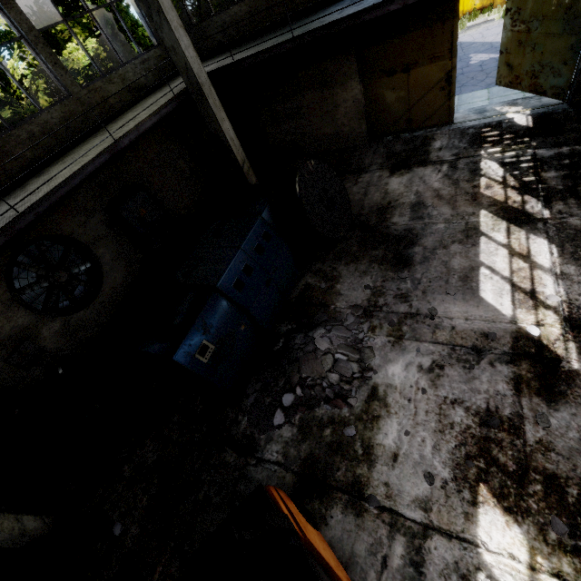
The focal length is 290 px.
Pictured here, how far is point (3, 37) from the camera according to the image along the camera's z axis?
10.7 meters

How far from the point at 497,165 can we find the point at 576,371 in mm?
5750

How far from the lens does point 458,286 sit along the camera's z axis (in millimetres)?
5793

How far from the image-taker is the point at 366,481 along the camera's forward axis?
4289 millimetres

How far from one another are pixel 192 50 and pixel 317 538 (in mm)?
10479

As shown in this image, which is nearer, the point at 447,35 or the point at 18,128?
the point at 18,128

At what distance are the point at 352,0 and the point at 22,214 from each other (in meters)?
9.07

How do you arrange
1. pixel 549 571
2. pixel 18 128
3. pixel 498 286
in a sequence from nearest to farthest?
pixel 549 571, pixel 498 286, pixel 18 128

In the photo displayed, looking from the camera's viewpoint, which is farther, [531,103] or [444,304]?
[531,103]

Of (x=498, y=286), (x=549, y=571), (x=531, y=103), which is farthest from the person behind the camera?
(x=531, y=103)

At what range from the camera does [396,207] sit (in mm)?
7984

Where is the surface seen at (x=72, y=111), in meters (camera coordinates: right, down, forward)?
(-5.90, -4.85, 7.85)

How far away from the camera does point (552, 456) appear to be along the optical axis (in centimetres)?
377

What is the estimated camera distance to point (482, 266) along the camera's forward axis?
5.89 metres

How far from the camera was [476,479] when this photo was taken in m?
3.88

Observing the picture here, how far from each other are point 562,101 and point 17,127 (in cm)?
1449

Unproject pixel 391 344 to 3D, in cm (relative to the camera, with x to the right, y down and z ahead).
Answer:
(192, 102, 551)

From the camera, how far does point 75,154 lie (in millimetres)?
7133

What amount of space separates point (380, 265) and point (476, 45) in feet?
49.9

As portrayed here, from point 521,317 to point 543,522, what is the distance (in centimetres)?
294

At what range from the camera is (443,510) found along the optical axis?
3803 millimetres

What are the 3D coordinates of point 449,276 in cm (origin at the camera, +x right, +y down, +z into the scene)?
(330, -29, 601)
